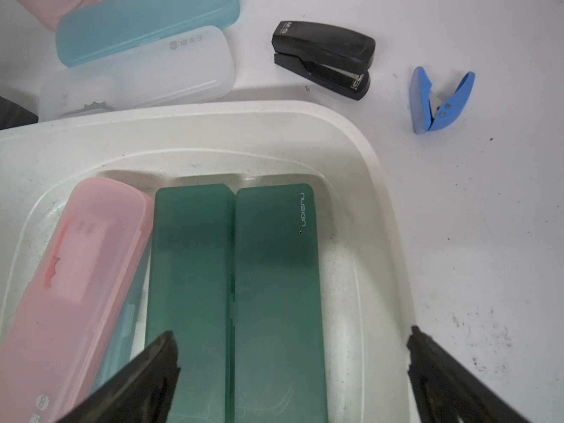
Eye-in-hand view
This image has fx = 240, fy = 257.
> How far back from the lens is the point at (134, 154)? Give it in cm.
22.1
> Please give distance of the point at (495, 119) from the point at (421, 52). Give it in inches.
3.9
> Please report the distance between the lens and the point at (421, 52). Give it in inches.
9.8
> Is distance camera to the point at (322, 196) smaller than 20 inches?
Yep
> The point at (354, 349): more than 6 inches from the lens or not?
Yep
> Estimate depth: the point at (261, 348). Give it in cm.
18.8
